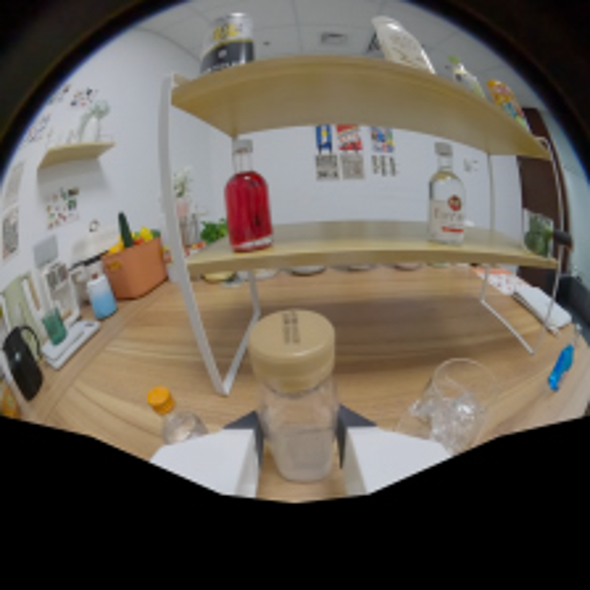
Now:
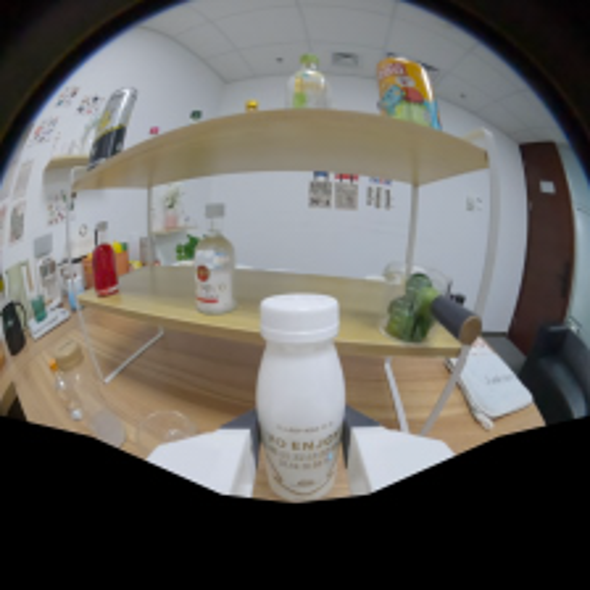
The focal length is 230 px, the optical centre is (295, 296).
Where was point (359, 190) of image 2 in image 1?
[364, 160]
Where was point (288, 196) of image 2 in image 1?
[295, 172]
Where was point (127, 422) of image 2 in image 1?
hidden
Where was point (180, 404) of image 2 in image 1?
[358, 378]
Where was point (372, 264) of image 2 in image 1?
hidden
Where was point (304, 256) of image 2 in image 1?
hidden
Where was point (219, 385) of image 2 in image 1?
[380, 346]
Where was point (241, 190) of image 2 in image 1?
hidden
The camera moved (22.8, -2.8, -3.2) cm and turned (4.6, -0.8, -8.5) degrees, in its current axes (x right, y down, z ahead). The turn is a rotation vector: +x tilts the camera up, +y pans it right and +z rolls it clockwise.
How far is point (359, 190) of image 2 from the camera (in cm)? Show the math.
Match in image 1: (364, 160)
Lens distortion: too large to triangulate
Depth by eye ≈ 175.9 cm
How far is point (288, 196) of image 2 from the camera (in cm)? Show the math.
Match in image 1: (295, 172)
Lens distortion: too large to triangulate
Depth by eye ≈ 186.6 cm
